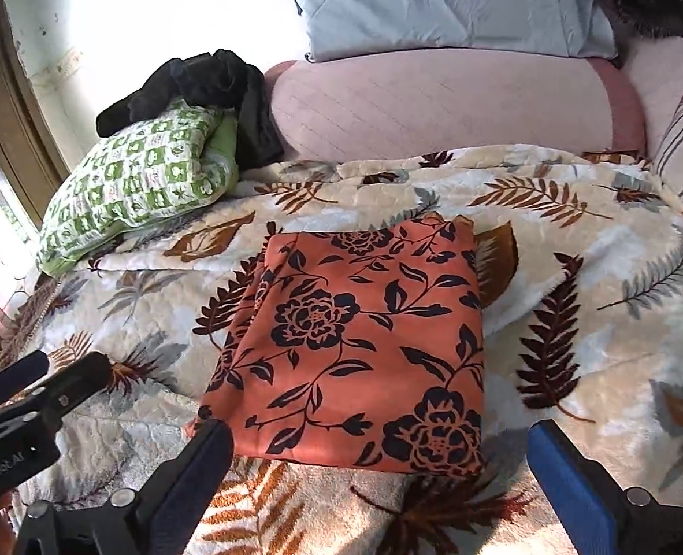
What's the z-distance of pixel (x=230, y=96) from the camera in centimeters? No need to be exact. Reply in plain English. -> 64 cm, roughly.
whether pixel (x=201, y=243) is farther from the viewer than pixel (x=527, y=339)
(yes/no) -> Yes
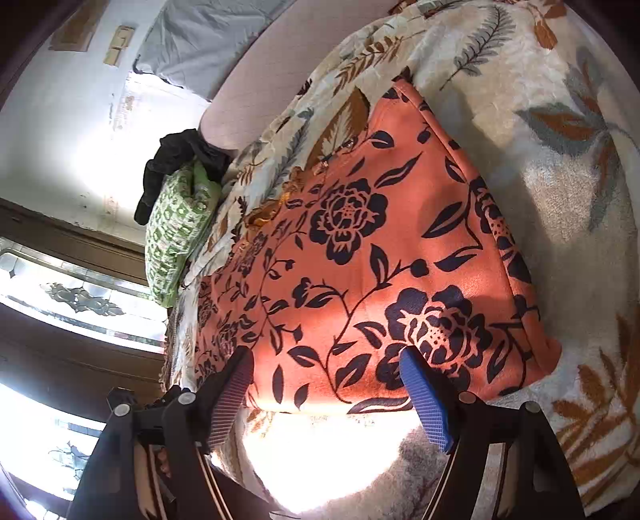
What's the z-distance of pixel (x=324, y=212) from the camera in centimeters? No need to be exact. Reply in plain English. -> 22 cm, roughly.
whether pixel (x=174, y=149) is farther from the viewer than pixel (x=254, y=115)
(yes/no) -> Yes
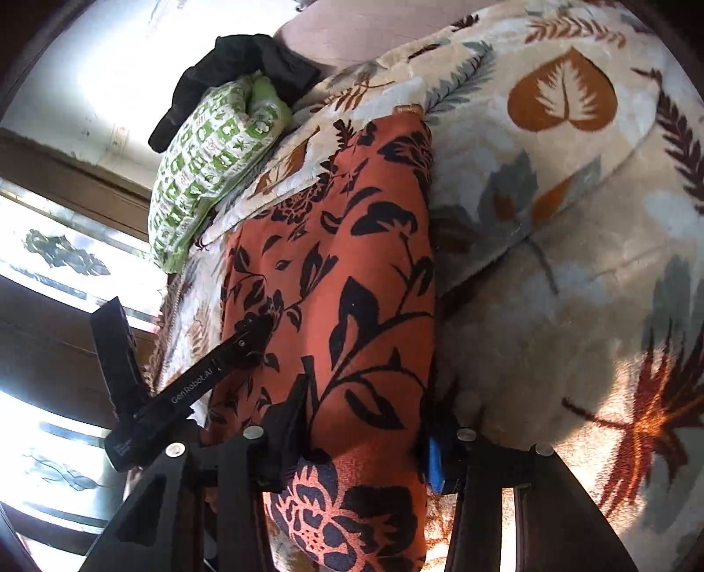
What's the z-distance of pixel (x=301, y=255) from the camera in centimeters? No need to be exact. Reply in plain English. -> 19 cm, roughly.
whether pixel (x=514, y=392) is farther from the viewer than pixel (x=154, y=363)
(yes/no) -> No
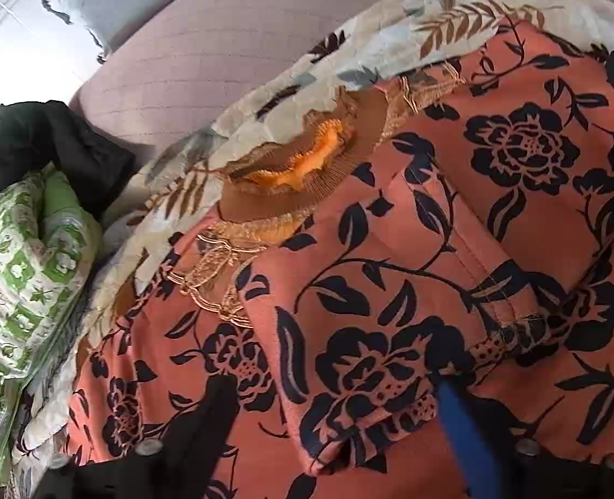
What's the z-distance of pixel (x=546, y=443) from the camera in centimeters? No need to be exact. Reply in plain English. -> 8 cm, roughly.
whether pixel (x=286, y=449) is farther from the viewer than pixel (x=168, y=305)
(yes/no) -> No
